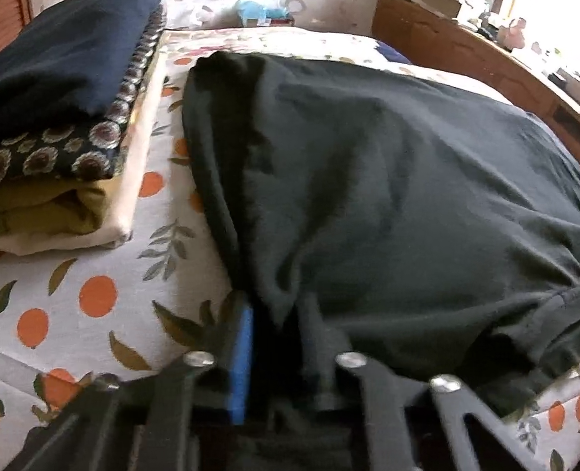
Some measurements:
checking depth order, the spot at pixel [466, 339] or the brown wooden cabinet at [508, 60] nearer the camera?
spot at pixel [466, 339]
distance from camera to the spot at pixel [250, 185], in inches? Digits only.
6.0
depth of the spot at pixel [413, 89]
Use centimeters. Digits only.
27.7
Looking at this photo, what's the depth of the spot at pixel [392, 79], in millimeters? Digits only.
279
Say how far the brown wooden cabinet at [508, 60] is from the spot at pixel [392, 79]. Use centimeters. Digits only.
140.0
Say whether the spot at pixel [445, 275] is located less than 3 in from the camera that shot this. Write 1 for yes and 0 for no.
0
